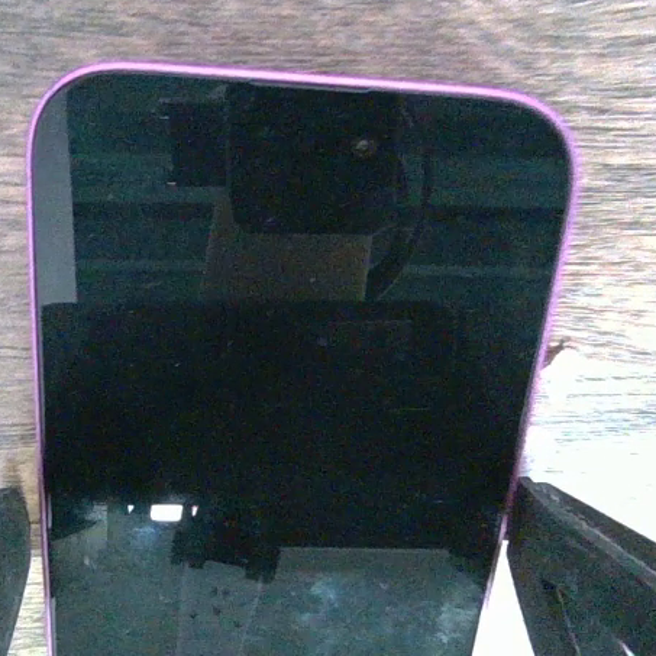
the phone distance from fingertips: 0.03 m
